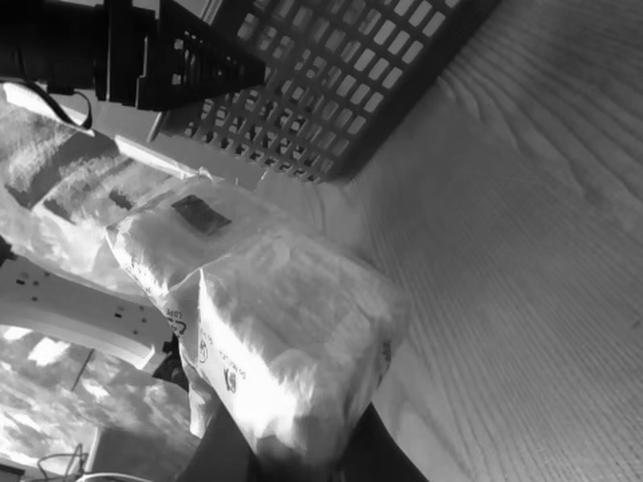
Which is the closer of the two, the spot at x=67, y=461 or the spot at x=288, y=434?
The spot at x=288, y=434 is the nearer one.
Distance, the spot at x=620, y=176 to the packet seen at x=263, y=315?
Looks like 12.8 in.
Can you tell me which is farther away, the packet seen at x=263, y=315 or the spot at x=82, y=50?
The spot at x=82, y=50 sits farther back.
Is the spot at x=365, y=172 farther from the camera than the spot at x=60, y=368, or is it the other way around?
The more distant is the spot at x=60, y=368.
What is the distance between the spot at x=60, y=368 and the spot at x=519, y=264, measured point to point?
That's roughly 58.0 in.
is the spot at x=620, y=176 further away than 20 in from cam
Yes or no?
No.
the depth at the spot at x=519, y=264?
13.9 in from the camera.
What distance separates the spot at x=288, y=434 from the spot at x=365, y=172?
About 22.5 in, straight-line.
